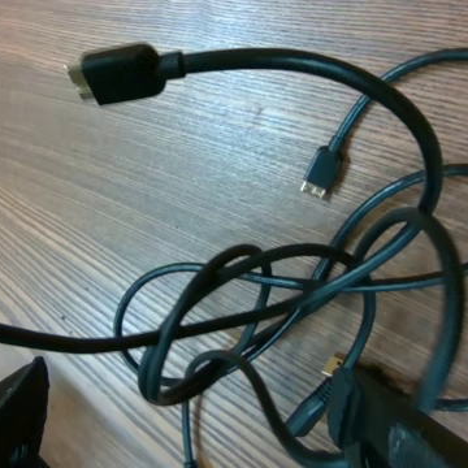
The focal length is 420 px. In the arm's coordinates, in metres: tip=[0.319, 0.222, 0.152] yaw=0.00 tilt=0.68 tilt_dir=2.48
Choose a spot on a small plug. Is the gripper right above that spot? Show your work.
Small plug: pixel (324, 168)
Where the gripper would land: (352, 292)
Gap right in the image ≈ -0.017 m
Gap up in the image ≈ 0.066 m
Image right, in the arm's axes = (cos(yaw), sin(yaw)) = (cos(0.00), sin(0.00)) = (1.000, 0.000)
Image up, in the arm's axes = (-sin(yaw), cos(yaw)) = (0.000, 1.000)
Move = gap right × image right + gap up × image up = -0.017 × (1.000, 0.000) + 0.066 × (0.000, 1.000) = (-0.017, 0.066) m
Target = tip + move = (0.319, 0.222) + (-0.017, 0.066) = (0.302, 0.288) m
Length of the move = √((-0.017)² + 0.066²) = 0.068 m
Lined up (within 0.02 m)? 0.068 ≥ 0.02, so no
